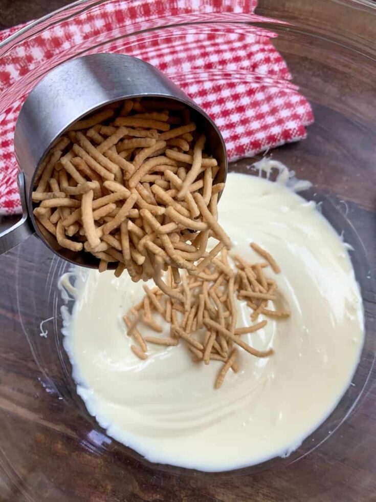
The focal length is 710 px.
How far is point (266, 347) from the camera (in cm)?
37.5
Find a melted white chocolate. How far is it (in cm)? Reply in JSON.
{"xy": [261, 387], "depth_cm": 36.8}
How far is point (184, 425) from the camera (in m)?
0.363
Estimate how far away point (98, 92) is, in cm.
29.2
